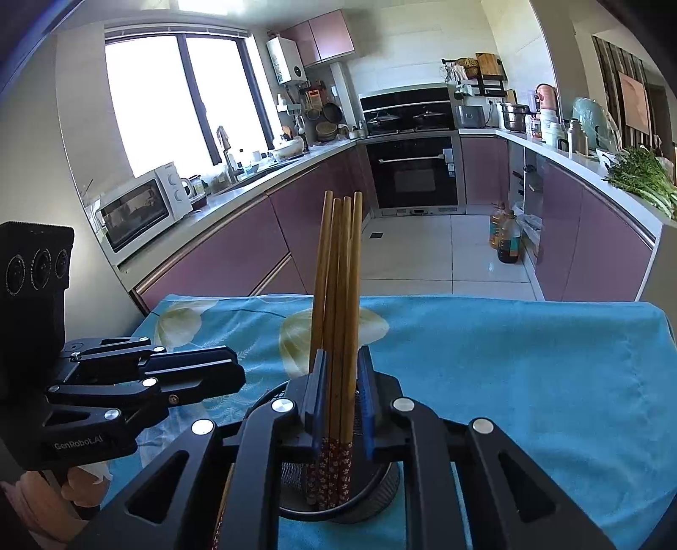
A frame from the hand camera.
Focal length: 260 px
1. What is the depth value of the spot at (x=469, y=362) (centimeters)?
22.1 cm.
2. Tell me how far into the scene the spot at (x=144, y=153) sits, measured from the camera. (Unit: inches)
39.1 in.
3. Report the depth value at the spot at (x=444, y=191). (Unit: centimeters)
202.4 cm.
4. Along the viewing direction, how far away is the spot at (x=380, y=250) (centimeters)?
192.4 cm.
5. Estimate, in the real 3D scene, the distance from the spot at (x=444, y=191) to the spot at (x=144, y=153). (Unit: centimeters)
227.5 cm.
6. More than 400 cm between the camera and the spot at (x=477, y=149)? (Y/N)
N.
